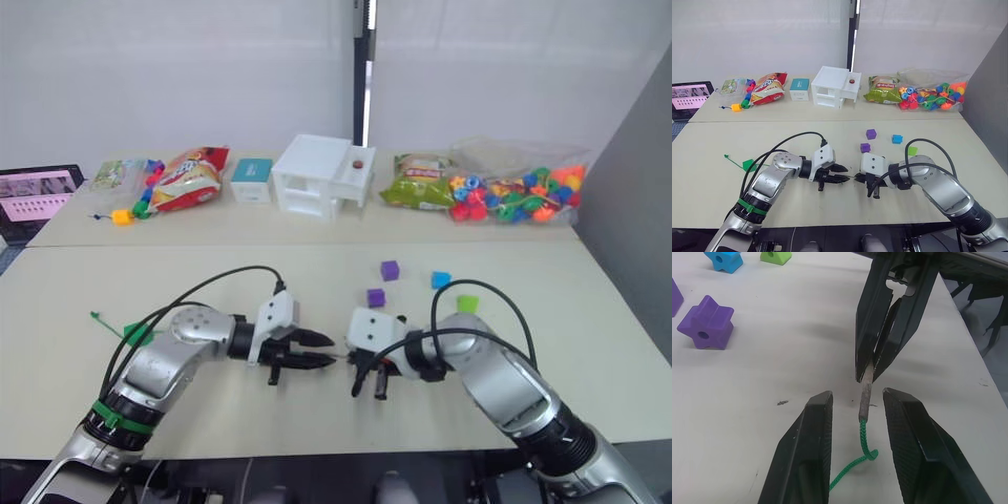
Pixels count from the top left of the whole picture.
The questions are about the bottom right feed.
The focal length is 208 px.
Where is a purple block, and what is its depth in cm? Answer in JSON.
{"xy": [706, 323], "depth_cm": 14.8}
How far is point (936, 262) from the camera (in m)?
0.104
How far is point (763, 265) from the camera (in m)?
0.261
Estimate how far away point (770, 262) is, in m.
0.265
